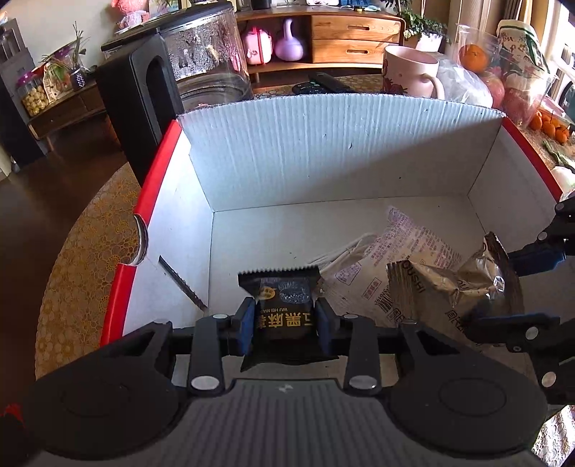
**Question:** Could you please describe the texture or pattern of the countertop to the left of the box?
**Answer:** It has a fine, speckled brown pattern.

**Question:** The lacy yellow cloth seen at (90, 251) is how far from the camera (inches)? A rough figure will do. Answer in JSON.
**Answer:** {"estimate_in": 10}

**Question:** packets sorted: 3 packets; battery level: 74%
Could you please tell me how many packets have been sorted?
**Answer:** 3 packets

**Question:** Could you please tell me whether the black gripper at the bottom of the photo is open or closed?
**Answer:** It is open.

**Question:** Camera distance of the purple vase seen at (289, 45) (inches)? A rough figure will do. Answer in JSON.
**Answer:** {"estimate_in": 46}

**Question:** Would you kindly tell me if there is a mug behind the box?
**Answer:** Yes, there is.

